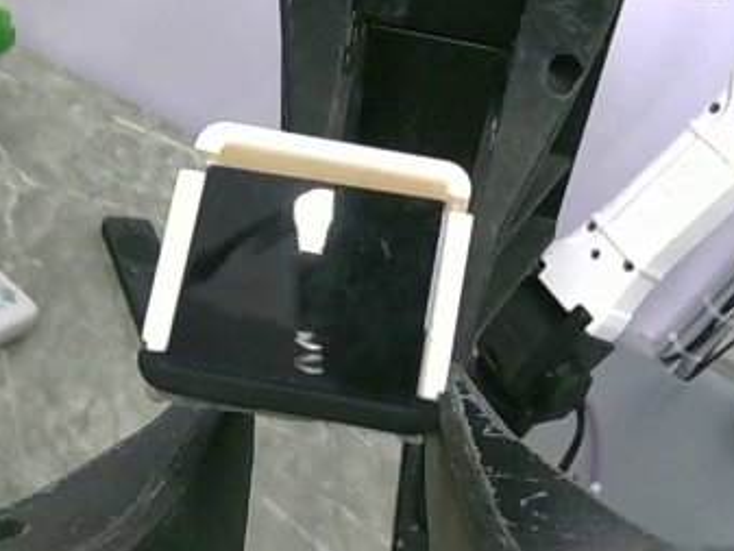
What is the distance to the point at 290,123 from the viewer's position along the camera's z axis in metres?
0.19

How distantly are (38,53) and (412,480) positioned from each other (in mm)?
820

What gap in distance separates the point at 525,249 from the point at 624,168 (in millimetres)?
628

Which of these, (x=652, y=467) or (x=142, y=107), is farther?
(x=142, y=107)

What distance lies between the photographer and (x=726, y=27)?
736 millimetres

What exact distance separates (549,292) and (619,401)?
29.2 cm

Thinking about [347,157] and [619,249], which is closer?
[347,157]

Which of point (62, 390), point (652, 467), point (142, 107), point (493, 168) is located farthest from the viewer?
point (142, 107)

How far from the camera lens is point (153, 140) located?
0.75m

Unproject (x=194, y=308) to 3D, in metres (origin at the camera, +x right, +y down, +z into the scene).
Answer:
(-0.019, 0.004, 0.094)

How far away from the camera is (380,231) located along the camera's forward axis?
9.8 cm

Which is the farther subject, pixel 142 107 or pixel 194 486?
pixel 142 107

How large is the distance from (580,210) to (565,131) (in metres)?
0.65

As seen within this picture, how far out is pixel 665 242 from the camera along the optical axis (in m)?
0.51

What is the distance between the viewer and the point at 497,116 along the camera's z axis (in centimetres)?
18.7

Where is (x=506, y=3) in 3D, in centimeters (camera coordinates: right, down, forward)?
(3.1, -6.0, 18.8)

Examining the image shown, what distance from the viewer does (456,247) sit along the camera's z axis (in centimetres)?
9.9

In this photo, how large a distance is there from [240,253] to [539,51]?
0.11 m

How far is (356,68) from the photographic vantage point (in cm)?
19.1

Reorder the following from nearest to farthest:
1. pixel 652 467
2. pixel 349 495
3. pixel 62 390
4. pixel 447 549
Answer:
pixel 447 549 < pixel 62 390 < pixel 349 495 < pixel 652 467

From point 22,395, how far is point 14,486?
0.205ft

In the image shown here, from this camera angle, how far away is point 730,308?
83.6cm

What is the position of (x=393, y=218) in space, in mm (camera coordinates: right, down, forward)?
(3, -7, 98)
